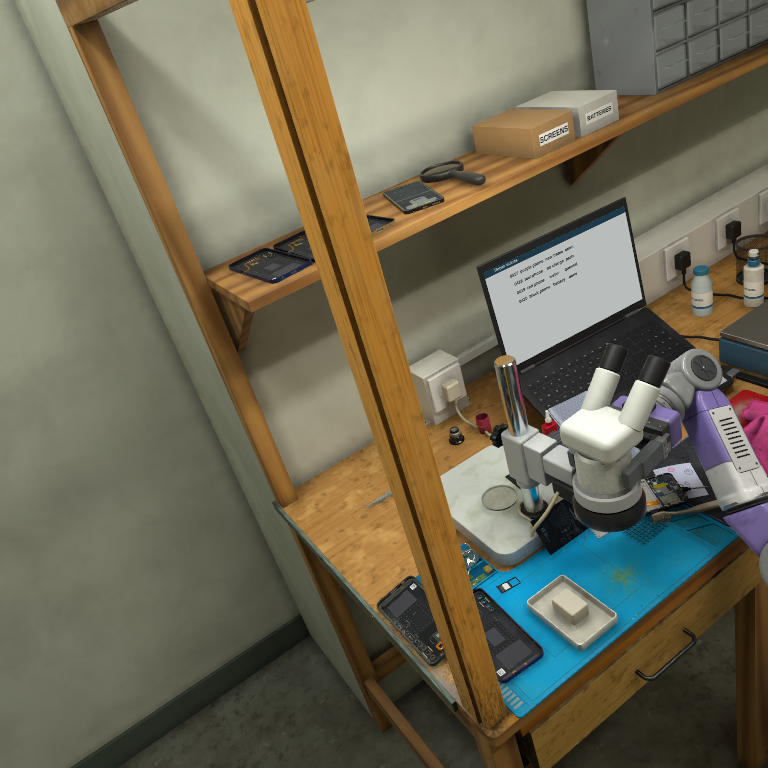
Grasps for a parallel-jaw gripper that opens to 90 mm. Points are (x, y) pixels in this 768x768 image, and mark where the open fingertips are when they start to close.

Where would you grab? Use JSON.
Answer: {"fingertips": [[443, 438], [469, 438]]}

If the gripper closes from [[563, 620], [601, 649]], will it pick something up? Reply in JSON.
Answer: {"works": false, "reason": "finger_hits_object"}

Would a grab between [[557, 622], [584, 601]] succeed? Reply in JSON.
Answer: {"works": true}

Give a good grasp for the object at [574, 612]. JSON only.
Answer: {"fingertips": [[548, 596], [593, 630]]}

